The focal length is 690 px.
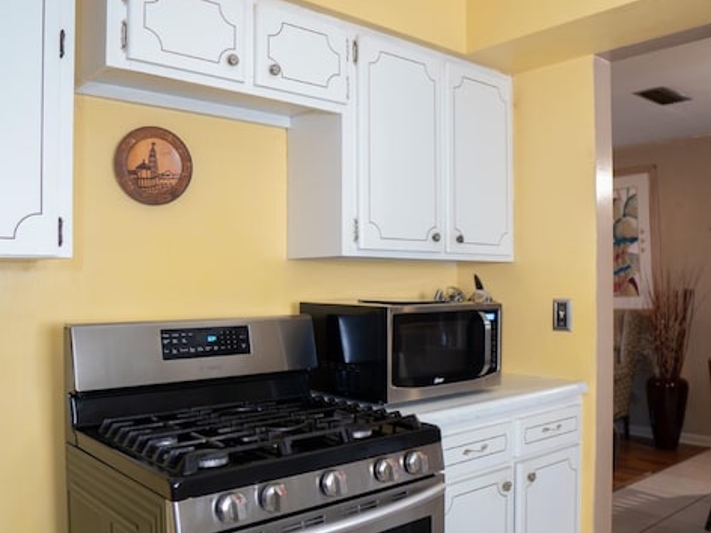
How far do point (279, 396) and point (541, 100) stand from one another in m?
1.51

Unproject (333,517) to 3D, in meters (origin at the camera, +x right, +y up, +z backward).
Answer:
(-0.05, -0.56, -1.54)

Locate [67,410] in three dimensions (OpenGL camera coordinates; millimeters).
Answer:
(-752, -376, -1800)

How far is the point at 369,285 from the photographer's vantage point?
2635 millimetres

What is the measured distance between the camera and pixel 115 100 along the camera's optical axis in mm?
1965

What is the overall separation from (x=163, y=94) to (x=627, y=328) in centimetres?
394

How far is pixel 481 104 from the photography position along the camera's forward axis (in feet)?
8.55

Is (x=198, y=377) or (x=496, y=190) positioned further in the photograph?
(x=496, y=190)

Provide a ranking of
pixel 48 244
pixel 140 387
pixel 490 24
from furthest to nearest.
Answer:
pixel 490 24 > pixel 140 387 > pixel 48 244

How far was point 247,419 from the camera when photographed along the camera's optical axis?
1825mm

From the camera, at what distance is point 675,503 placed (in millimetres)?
3777

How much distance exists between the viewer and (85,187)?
6.27 ft

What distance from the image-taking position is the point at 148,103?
2.01 metres

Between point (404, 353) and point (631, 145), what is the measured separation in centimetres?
405

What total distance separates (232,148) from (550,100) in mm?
1238

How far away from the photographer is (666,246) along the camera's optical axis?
5233 millimetres

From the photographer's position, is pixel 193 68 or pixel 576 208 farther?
pixel 576 208

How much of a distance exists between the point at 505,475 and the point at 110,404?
1.23 meters

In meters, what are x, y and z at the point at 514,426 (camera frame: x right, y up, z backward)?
(0.52, -0.53, -2.25)

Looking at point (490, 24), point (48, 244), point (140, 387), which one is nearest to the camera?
point (48, 244)

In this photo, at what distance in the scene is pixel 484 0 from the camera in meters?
2.51

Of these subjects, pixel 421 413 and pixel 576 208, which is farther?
pixel 576 208

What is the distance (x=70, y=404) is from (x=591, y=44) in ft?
6.66
